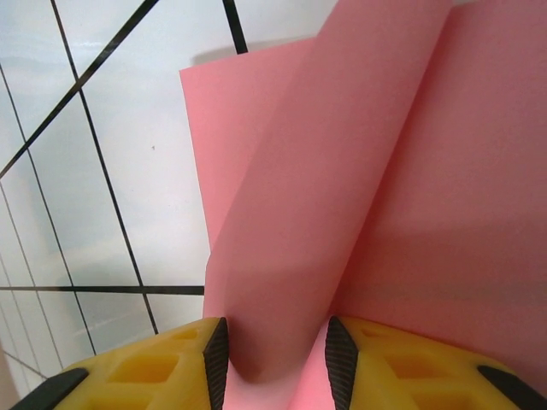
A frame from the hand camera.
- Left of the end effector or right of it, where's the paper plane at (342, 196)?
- right
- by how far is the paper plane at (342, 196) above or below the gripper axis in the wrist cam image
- 4.0 cm up
